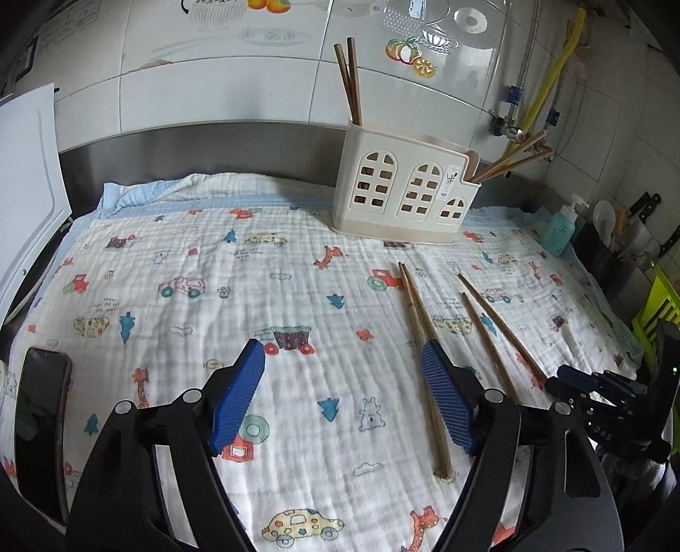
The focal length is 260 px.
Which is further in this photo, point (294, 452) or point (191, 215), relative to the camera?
point (191, 215)

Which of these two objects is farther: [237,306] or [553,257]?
[553,257]

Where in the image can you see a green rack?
(655,305)

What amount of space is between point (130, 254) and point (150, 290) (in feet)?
0.254

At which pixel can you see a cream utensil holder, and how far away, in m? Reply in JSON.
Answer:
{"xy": [404, 190], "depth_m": 0.303}

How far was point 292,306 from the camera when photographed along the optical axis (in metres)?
0.236

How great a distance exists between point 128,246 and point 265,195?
0.213 meters

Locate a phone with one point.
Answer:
(41, 429)

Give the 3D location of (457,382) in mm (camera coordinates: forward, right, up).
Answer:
(81, 41, -38)

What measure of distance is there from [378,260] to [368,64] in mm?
316

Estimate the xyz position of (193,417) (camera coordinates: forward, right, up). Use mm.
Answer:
(60, -45, -43)

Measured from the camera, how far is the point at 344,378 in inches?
7.64

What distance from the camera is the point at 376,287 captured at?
0.279 metres

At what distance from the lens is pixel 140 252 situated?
0.242 m

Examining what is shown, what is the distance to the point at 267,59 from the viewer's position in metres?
0.278

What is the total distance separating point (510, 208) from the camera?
562 millimetres

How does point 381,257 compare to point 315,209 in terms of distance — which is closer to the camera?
point 381,257

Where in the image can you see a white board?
(26,190)

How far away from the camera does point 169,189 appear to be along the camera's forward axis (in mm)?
323

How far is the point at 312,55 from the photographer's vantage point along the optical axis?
11.39 inches

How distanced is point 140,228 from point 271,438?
308mm
